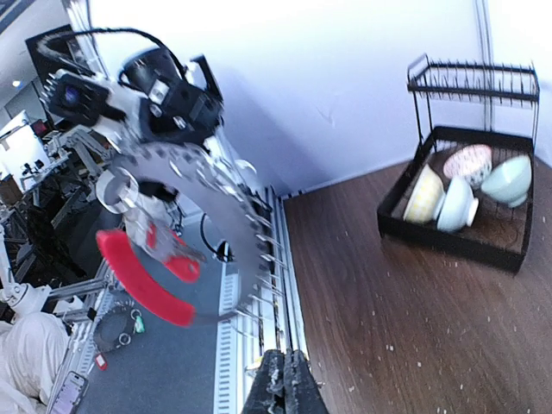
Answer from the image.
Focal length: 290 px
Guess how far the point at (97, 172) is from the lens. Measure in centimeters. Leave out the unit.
120.6
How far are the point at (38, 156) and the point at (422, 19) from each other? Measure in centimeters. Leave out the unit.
445.0
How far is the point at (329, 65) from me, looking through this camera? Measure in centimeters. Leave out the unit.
66.4
